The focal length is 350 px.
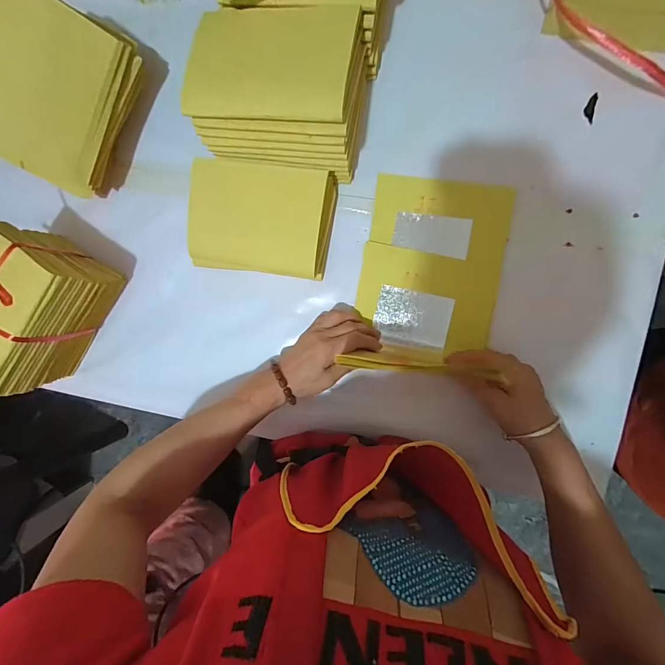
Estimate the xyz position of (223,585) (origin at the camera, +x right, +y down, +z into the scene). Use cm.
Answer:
(-6.1, 14.1, 19.7)

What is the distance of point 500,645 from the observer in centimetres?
18.4

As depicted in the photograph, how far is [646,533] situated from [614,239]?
1.508 meters

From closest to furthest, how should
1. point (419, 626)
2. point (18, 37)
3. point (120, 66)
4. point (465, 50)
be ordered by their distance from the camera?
point (419, 626), point (18, 37), point (120, 66), point (465, 50)

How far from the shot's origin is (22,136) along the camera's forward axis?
382 mm

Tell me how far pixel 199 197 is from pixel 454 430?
42.7 centimetres

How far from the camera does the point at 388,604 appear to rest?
195 mm

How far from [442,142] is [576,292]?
24.8 cm

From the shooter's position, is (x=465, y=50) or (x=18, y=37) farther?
(x=465, y=50)

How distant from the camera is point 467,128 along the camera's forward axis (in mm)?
440

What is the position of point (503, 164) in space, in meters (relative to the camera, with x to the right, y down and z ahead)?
(0.206, -0.203, 0.427)

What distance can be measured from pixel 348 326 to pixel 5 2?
0.442 m

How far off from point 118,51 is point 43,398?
1.543 meters

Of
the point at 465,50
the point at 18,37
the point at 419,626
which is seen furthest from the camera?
the point at 465,50

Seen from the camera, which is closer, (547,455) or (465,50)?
(547,455)

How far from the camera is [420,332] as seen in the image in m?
0.428

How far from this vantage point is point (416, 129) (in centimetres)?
46.1

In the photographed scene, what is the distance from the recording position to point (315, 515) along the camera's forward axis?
0.230m

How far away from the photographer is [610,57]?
37.1 cm

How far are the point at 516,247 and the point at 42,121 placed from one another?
1.814 ft

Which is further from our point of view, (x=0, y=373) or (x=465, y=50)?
(x=465, y=50)

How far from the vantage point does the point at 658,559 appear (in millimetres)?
1348

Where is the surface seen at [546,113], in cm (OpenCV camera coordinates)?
(24.3, -25.1, 40.4)
